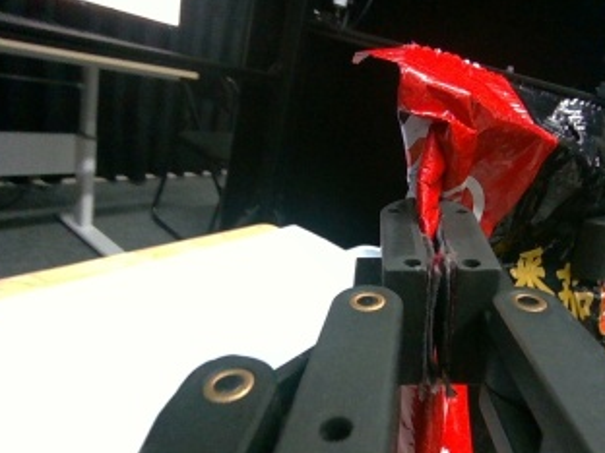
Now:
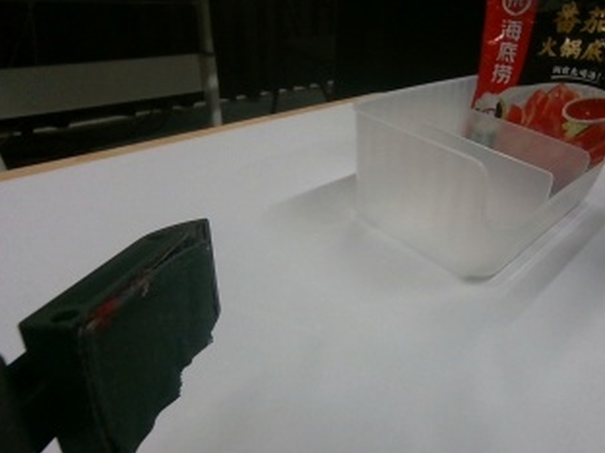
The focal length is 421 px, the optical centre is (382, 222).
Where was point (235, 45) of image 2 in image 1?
[124, 126]
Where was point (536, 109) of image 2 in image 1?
hidden
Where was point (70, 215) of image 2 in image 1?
out of view
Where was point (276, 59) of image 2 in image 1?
[168, 144]
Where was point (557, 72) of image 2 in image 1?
hidden
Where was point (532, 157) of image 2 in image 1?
hidden
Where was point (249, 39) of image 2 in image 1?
[141, 122]
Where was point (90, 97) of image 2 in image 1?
out of view
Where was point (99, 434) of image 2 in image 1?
on the gripper
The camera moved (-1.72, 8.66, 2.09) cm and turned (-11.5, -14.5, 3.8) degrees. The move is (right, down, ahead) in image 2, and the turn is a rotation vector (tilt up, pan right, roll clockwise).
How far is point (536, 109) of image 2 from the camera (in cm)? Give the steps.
Match in image 1: hidden, so can't triangulate
Estimated depth ~ 39.7 cm
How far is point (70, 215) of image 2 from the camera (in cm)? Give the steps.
Match in image 1: out of view, so can't triangulate
Estimated depth ~ 31.2 cm
